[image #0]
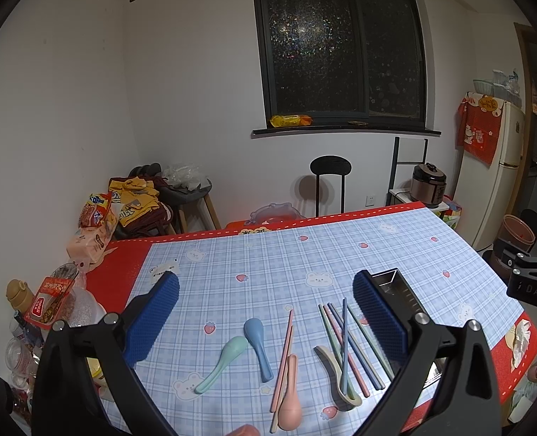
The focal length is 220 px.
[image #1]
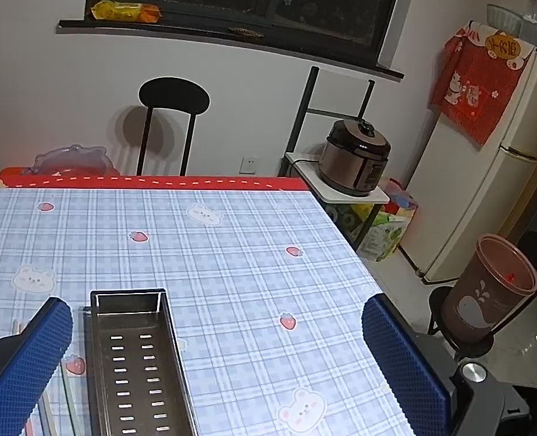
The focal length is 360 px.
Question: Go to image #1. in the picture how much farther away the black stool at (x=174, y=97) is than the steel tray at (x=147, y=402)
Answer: 78.6 centimeters

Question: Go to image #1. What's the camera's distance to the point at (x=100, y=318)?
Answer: 41.4 centimeters

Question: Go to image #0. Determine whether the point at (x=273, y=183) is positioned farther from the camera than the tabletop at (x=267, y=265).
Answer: yes

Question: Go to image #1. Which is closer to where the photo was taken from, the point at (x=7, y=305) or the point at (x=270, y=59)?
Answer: the point at (x=7, y=305)

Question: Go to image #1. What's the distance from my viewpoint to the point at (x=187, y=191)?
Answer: 69.5 centimeters

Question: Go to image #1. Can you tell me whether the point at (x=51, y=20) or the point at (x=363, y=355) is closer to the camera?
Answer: the point at (x=363, y=355)

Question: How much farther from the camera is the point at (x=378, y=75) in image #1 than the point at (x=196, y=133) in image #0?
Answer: 42.4 centimeters

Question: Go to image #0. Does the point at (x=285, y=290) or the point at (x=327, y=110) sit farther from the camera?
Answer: the point at (x=327, y=110)

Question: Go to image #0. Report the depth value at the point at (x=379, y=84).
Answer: 124.0 centimeters

